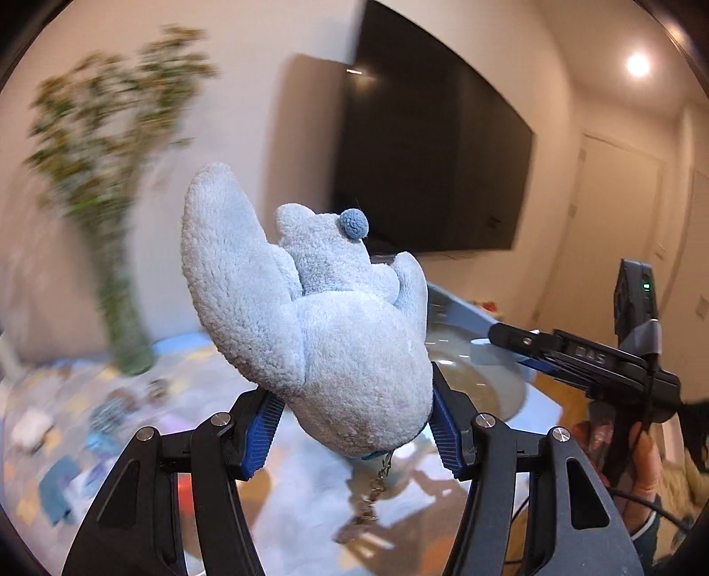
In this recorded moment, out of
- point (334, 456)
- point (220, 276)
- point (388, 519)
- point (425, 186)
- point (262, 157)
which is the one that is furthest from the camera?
point (425, 186)

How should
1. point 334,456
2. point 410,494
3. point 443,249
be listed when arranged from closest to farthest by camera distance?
point 410,494 < point 334,456 < point 443,249

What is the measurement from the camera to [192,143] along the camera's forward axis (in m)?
0.347

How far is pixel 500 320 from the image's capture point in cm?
123.9

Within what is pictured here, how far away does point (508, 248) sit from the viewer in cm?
99.1

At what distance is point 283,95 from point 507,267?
1.389 metres

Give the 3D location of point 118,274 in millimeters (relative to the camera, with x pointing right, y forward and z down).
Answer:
(-364, 307, -34)

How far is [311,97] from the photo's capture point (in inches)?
16.68

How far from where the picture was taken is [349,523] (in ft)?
0.758

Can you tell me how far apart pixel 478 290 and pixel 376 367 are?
1286mm

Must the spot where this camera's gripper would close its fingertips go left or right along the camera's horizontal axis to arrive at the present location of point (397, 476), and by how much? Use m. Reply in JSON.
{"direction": "right", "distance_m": 0.060}

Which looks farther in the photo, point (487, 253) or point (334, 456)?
point (487, 253)

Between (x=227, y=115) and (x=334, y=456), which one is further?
(x=227, y=115)

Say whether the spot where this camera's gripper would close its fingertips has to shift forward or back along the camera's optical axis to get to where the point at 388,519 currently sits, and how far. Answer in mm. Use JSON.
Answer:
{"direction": "forward", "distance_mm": 108}

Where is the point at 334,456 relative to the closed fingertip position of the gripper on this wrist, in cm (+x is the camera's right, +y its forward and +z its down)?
(-2.3, 18.4, 17.7)

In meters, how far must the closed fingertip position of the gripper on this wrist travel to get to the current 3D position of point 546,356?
0.128

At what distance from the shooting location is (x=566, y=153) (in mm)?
1338

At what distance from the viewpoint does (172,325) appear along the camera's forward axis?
462mm

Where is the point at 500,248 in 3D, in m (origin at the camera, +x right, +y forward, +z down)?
(0.579, 0.936, -0.184)

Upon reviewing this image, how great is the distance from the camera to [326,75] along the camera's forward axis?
41.1 cm

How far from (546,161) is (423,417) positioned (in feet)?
5.756

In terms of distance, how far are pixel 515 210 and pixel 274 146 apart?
0.922 meters

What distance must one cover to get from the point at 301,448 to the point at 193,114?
1.783 feet

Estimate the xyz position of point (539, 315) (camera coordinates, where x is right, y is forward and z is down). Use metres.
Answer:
(1.835, 2.206, 0.191)

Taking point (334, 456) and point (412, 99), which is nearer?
point (334, 456)

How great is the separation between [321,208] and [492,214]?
0.596 metres

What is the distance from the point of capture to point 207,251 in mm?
73
